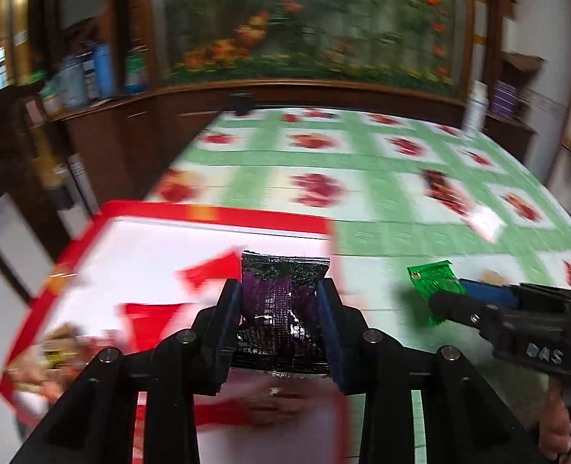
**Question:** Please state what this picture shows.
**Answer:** The picture shows a black gripper holding a shiny dark purple packet in front of a red-rimmed box and a table with a green and white patterned covering.

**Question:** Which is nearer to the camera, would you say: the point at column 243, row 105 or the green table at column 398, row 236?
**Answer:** green table at column 398, row 236

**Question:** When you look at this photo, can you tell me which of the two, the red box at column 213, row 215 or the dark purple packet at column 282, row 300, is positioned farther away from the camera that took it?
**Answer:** red box

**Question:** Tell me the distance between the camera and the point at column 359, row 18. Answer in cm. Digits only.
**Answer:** 99.9

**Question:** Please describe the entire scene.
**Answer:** In the foreground, the dark fingers of a gripper hold a shiny dark packet in front of a box with a red rim and a white interior containing several items. Another black gripper at the right holds a small green packet above a table covered in a green and white cloth with red floral patterns. Bottles and a floral display behind the table are visible in the blurred background.

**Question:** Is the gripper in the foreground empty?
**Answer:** No, the gripper is not empty.

